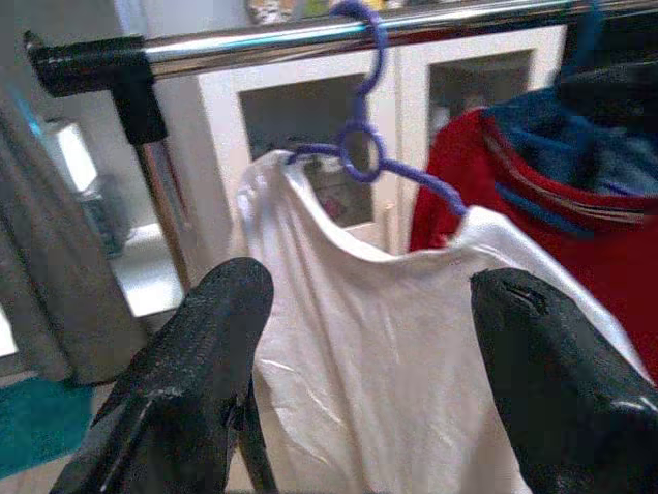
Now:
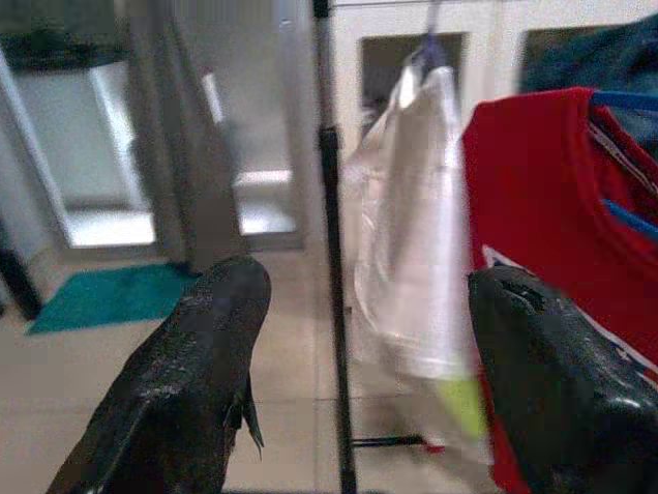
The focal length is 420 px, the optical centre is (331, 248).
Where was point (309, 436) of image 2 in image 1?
out of view
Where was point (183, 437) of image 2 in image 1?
on the gripper
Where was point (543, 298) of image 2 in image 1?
on the gripper
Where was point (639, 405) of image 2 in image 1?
on the gripper
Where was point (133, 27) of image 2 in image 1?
out of view
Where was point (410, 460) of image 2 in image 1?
out of view
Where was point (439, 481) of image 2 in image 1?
out of view
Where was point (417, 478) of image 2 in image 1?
out of view
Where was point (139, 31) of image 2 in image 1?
out of view
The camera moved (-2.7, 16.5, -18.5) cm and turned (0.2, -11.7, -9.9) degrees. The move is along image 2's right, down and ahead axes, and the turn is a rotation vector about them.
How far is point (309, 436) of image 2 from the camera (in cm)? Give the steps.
In image 1: out of view, so can't triangulate
Estimated depth ≈ 92.7 cm
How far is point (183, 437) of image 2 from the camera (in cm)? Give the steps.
In image 1: it moves with the camera, so can't triangulate
Estimated depth ≈ 6.1 cm
